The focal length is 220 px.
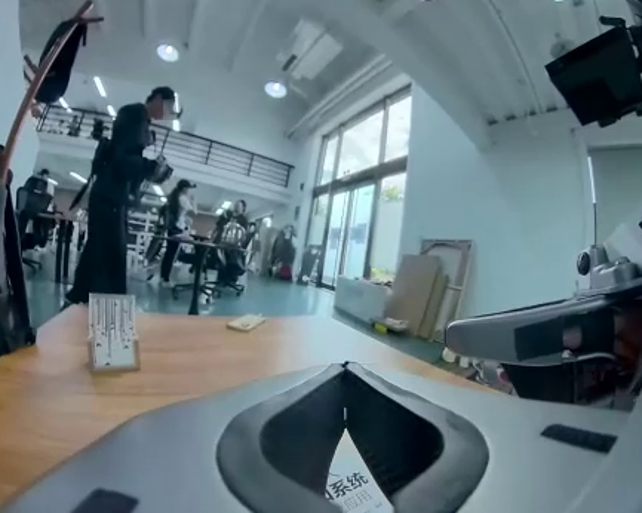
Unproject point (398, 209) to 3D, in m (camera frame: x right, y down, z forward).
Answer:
(1.279, -0.781, 3.550)

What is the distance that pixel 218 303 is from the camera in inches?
99.63

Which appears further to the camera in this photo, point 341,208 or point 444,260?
point 341,208

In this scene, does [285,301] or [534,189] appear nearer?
[534,189]

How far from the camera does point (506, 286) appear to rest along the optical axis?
6.160ft

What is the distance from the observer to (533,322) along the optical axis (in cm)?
8.8

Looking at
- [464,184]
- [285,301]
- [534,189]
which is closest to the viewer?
[534,189]

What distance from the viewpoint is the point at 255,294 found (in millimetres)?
3392

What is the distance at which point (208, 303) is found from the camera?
7.975 feet

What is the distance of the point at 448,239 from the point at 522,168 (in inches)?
47.58

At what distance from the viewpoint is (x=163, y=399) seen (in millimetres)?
293

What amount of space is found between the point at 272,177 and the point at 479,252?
5.372 m

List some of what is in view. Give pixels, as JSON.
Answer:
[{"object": "small white card stand", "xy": [113, 332]}]

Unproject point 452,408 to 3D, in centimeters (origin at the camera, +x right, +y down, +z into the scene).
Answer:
(4.2, 5.0, 5.8)

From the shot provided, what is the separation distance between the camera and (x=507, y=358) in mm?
97

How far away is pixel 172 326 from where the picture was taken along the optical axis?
593 mm

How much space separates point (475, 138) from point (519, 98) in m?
0.679

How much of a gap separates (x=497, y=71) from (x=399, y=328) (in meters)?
2.828
